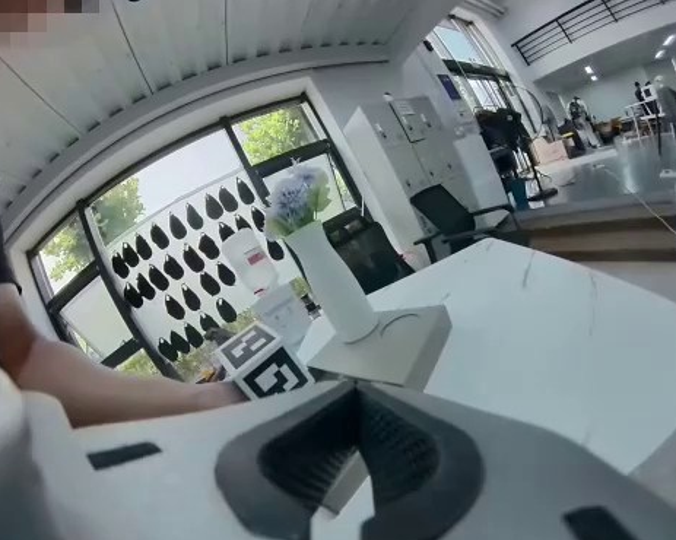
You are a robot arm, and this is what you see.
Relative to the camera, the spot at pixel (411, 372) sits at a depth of 265 mm.
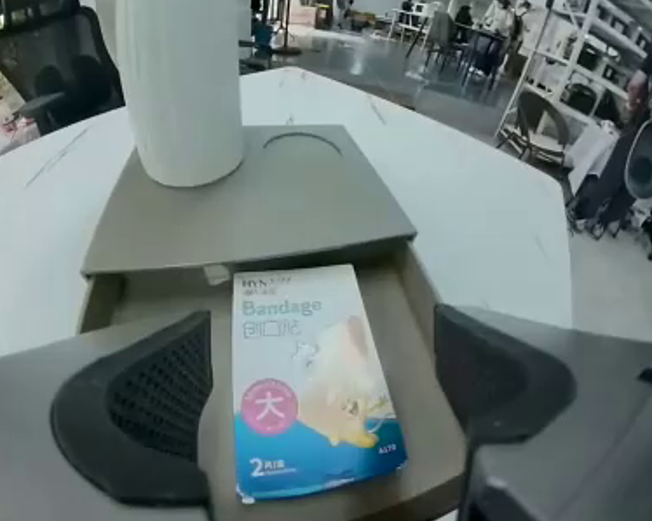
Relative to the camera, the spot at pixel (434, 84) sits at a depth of 2527 mm.
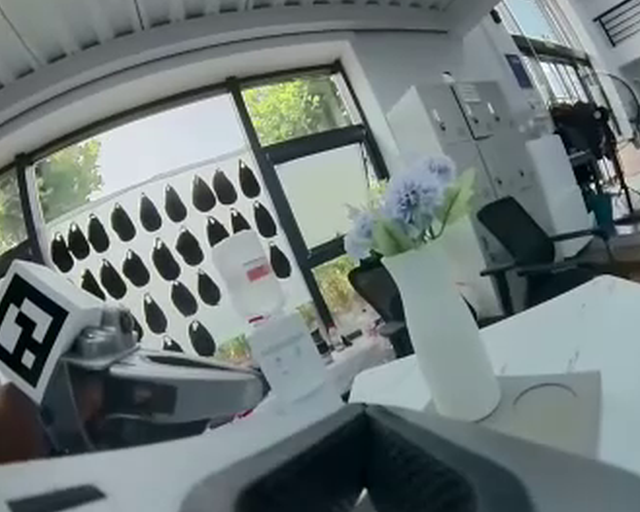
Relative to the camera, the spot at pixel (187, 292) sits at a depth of 1971 mm.
